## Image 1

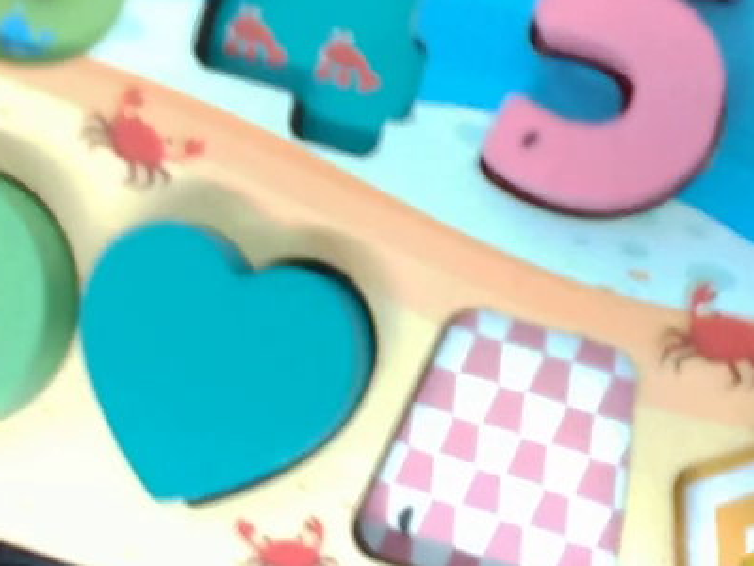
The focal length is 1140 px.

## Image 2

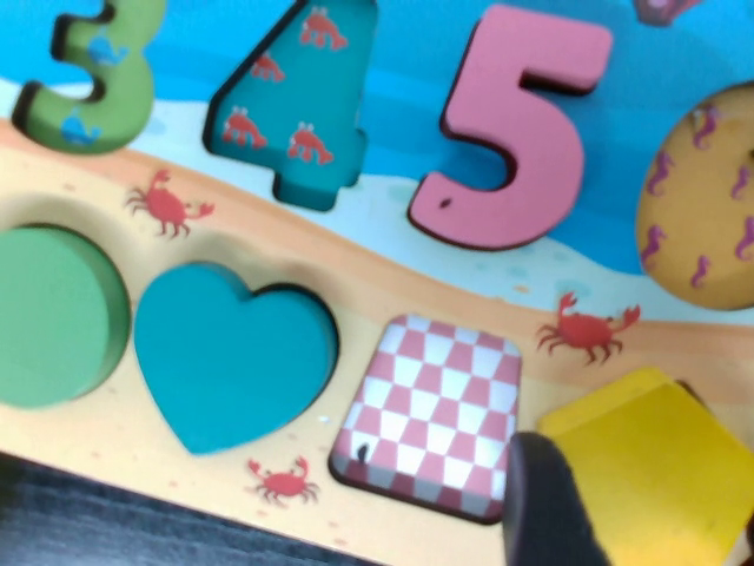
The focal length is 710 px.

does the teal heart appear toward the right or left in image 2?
left

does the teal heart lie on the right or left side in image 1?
left

